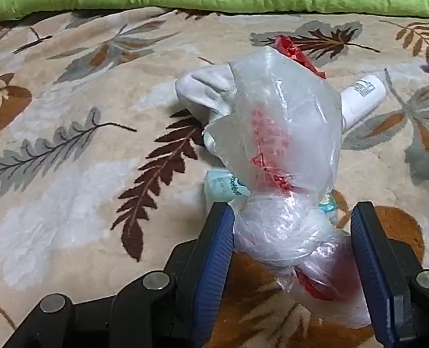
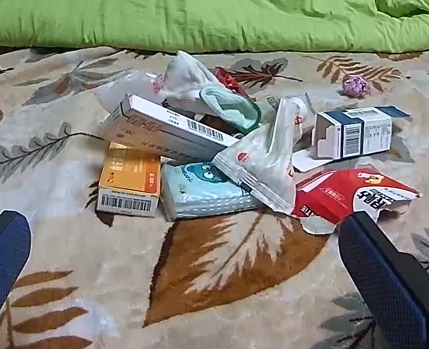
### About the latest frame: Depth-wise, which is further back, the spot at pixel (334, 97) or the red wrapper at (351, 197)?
the spot at pixel (334, 97)

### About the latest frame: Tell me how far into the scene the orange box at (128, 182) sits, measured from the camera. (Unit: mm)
273 mm

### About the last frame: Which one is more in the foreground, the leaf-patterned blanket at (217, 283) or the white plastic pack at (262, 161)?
the leaf-patterned blanket

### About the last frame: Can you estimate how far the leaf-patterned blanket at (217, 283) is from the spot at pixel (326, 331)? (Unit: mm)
76 mm

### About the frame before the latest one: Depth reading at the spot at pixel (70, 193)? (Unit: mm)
253 mm

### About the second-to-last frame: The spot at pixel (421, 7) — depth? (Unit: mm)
421 mm

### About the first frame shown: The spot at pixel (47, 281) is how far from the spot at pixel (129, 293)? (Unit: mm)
151 mm

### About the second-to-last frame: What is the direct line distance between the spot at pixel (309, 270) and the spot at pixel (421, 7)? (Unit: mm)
493 mm

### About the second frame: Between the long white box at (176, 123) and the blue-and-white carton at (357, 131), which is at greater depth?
the blue-and-white carton

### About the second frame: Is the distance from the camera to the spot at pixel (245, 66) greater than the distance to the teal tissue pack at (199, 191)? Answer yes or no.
yes

